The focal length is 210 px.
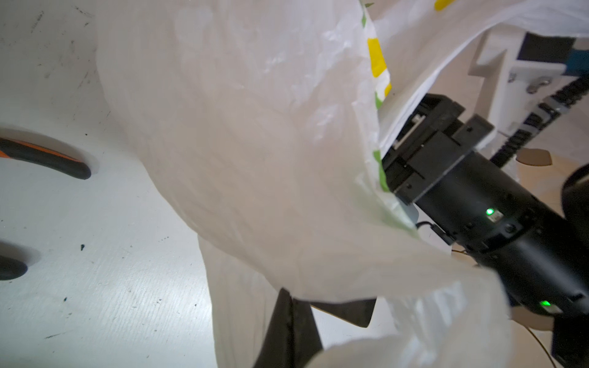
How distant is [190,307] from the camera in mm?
240

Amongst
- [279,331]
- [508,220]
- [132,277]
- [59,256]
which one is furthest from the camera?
[132,277]

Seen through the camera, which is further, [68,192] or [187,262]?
[187,262]

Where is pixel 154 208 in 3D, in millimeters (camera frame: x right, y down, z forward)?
(-150, 24, 220)

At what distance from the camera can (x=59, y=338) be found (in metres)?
0.181

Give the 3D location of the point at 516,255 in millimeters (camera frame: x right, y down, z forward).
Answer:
(137, 41, 125)

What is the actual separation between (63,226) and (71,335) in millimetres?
93

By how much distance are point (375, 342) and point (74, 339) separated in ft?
0.859

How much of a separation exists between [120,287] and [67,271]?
4.3 cm

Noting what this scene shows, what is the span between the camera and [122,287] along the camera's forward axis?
8.08 inches

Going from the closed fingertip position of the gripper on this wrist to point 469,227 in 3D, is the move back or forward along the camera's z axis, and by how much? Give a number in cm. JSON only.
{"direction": "forward", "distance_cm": 4.3}

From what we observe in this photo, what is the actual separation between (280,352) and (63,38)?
0.947 feet

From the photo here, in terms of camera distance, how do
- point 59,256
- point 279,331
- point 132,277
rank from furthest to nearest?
point 132,277
point 59,256
point 279,331

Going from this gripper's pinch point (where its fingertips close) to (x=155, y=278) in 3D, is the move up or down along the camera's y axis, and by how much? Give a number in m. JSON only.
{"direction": "down", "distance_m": 0.044}

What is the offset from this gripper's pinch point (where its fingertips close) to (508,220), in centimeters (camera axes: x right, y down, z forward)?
(13.3, -3.0, 3.2)

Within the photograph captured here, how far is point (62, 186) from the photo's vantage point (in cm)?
18.1

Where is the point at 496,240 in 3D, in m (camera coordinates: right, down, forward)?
(0.130, 0.034, 0.132)

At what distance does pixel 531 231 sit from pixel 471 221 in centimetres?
2.9

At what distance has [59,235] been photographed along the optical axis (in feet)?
0.593

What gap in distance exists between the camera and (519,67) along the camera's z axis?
0.118 m

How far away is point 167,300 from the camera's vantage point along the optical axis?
0.227 m

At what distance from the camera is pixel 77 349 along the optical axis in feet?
0.614

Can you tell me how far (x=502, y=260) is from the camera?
0.130 m

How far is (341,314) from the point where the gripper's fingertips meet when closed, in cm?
31.4

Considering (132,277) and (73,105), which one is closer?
(73,105)

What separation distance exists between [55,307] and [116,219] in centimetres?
8.0

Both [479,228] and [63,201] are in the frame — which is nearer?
[479,228]
